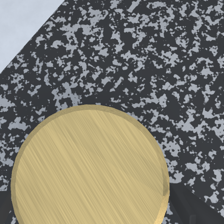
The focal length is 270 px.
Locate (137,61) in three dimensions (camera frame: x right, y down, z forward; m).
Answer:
(0.018, -0.035, 0.193)

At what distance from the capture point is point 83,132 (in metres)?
0.147

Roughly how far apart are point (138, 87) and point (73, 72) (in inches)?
1.84

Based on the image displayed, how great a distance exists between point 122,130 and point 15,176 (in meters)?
0.062

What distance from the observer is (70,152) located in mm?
145

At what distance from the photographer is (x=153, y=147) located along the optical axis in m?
0.145

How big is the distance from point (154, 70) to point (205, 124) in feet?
0.162

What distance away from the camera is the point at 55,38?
19.7 cm

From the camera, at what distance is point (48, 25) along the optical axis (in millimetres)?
199

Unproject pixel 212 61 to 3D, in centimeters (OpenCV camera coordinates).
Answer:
(6.9, -3.5, 19.2)

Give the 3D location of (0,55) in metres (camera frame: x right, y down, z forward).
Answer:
(-0.474, -0.242, 1.141)

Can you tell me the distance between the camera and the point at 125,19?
7.85 inches

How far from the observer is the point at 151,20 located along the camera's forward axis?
0.653 ft

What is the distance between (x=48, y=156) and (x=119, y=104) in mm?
63

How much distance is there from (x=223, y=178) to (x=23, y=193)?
12.1cm

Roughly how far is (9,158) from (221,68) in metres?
0.155

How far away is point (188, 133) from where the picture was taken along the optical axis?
0.597 feet

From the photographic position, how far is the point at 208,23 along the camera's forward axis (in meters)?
0.198
